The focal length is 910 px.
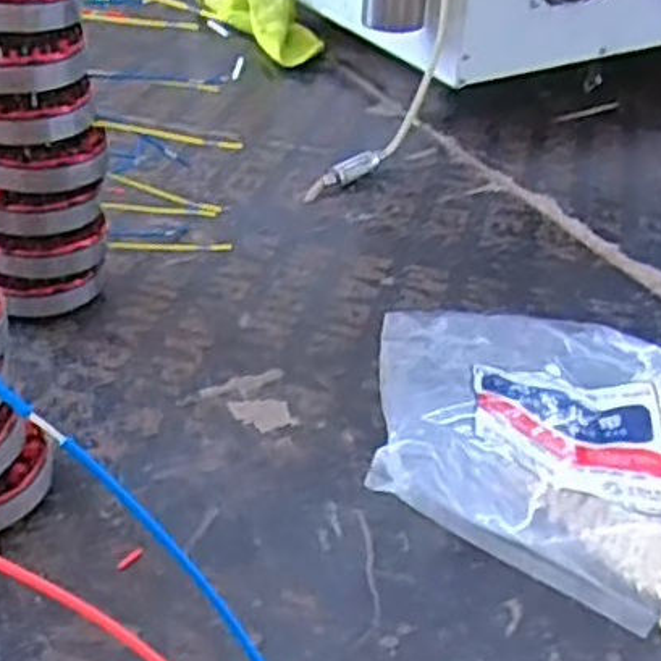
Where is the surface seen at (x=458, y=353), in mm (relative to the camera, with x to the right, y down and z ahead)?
(85, 15, 612)

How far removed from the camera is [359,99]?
97.2 centimetres

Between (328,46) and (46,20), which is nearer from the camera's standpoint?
(46,20)

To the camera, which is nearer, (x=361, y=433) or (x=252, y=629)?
(x=252, y=629)

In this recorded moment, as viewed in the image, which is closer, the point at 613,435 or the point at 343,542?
the point at 343,542

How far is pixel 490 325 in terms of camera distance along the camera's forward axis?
25.10 inches

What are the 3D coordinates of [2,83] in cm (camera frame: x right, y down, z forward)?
(-18.9, -14.3, 52.1)

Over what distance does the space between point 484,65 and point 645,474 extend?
526 mm

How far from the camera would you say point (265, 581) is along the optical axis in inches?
18.23

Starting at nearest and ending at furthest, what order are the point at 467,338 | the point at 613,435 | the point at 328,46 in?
the point at 613,435 → the point at 467,338 → the point at 328,46

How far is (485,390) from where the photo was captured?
537 mm

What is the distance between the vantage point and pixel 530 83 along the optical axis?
1029mm

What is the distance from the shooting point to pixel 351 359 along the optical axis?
0.608 metres

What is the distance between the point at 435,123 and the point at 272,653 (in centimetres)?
63.6

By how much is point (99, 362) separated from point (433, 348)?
22.2 centimetres

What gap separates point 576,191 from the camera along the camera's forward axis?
2.690ft

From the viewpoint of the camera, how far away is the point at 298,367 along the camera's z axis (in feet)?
1.970

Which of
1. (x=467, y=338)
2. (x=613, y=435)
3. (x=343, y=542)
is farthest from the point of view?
(x=467, y=338)

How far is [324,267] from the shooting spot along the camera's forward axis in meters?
0.707

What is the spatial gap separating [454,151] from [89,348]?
42.9 cm

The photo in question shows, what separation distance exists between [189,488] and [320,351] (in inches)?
5.89

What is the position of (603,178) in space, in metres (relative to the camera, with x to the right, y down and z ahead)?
(0.257, -0.143, 0.857)

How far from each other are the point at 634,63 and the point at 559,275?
19.44 inches
